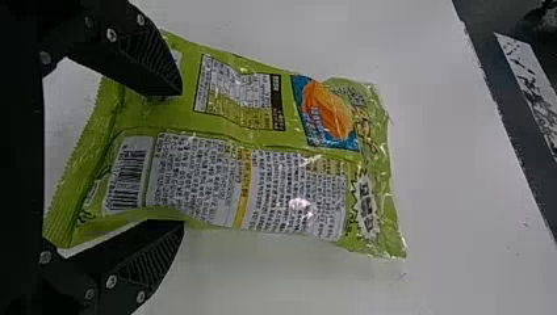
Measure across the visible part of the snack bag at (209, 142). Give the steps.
Real size: about 22.8 cm
Edges: (81, 138), (387, 148)
Size in pixels = sqrt((387 - 81)^2 + (148 - 138)^2) = 306 px
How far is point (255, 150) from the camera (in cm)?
18.7
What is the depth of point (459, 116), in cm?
36.2
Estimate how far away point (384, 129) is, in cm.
25.7
